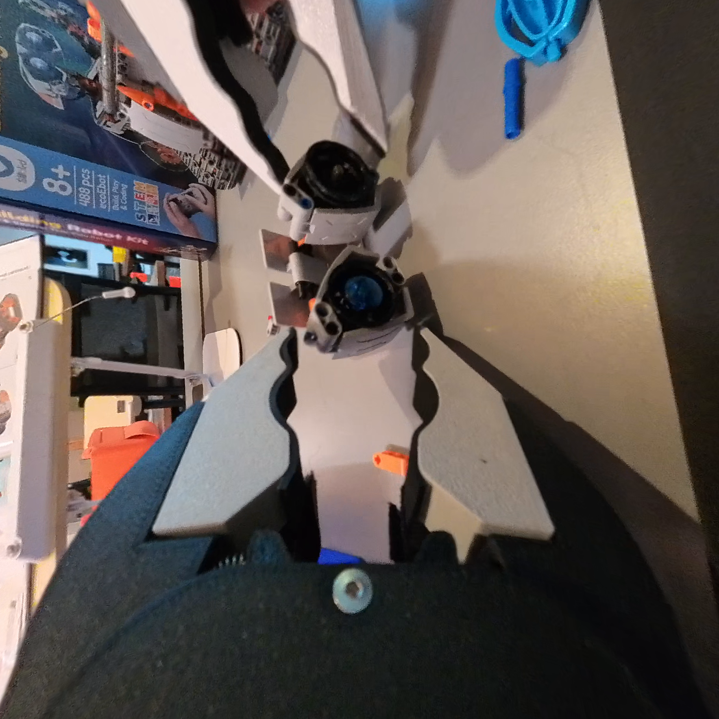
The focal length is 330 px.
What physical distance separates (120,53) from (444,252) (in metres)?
0.289

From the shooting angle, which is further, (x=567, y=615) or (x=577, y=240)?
(x=577, y=240)

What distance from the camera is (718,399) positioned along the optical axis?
0.071 metres

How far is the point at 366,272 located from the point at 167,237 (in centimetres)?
36.0

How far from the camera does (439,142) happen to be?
0.145 metres

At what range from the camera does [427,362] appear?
0.108 meters

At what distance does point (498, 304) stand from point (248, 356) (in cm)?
27.7

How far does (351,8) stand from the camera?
117 millimetres

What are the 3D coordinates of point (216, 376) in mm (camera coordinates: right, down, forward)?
(-189, 23, 429)

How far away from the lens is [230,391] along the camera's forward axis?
95mm

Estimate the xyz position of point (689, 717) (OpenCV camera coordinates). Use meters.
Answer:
(0.041, 0.045, 0.041)

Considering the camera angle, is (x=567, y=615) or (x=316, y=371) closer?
(x=567, y=615)

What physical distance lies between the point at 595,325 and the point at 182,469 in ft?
0.390

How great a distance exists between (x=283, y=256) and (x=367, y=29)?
0.439 ft

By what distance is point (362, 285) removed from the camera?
0.436 ft

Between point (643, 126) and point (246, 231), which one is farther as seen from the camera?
point (246, 231)

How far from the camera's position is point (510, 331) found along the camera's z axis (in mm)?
120

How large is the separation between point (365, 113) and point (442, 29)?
5.3 cm

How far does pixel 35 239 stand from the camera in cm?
34.8

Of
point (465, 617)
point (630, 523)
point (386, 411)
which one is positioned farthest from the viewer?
point (386, 411)

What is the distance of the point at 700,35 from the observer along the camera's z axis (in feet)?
0.227

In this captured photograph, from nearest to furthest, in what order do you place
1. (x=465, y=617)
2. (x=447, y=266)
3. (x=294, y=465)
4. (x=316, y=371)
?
1. (x=465, y=617)
2. (x=294, y=465)
3. (x=447, y=266)
4. (x=316, y=371)

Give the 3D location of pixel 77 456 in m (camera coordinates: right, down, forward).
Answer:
(-1.449, 0.498, 1.663)
